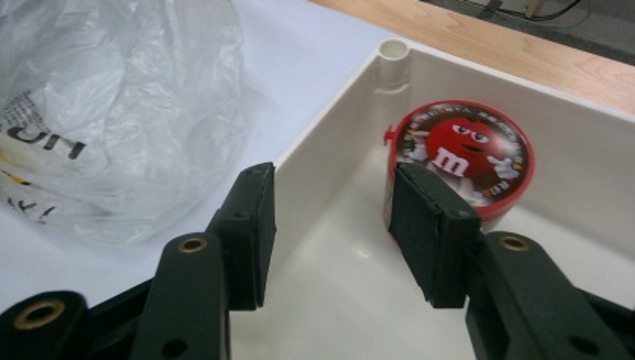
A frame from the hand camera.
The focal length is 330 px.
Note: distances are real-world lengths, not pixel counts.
Straight-line distance, the point at (104, 331) to the point at (413, 81): 19.5 cm.
Along the camera's viewing axis, the point at (195, 242) is 7.1 cm out.
The camera is separated from the point at (489, 55) by 31.5 cm.
As far as I can tell, the point at (104, 331) is 6.1 cm from the camera.
